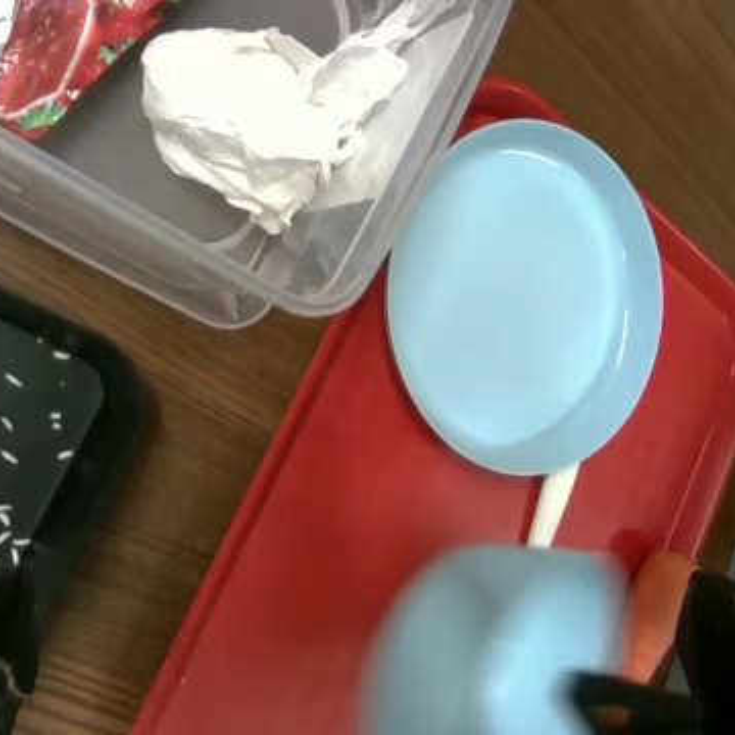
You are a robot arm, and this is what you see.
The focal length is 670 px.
Question: After going 10 inches forward, am I still short of the white tissue at (x=260, y=109)? Return a boolean.
Answer: False

Question: Determine if the white tissue at (x=260, y=109) is positioned left of the end effector. Return a boolean.
Answer: True

Question: With respect to the gripper, is the red printed wrapper at (x=72, y=33) located on the left or on the right?
Answer: Left.

Question: How far is the red printed wrapper at (x=72, y=33) beyond where the jaws currently end, along the gripper axis?
Answer: Roughly 8.0 inches.

Question: If I want the jaws centered on the white tissue at (x=260, y=109) vertically in the wrist view, how far up or down do I go?
Answer: Up 2.0 inches.

